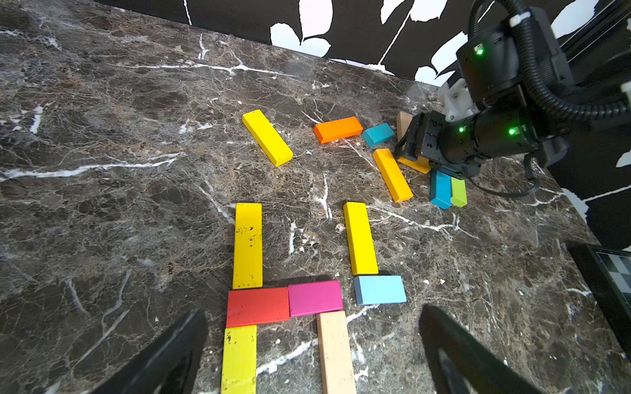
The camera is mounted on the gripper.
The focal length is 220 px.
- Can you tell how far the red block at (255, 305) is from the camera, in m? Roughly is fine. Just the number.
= 0.22
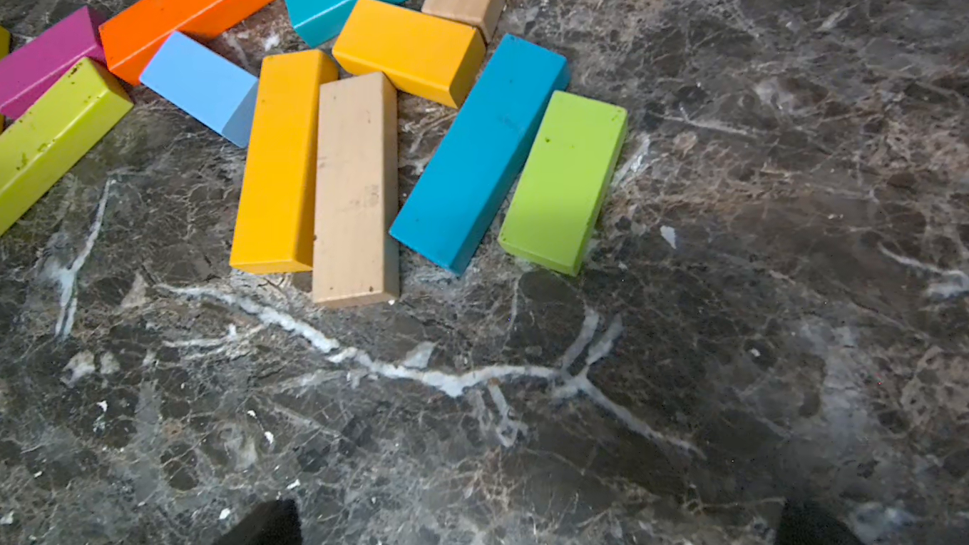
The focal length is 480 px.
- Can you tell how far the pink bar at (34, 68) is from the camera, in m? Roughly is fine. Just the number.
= 0.24
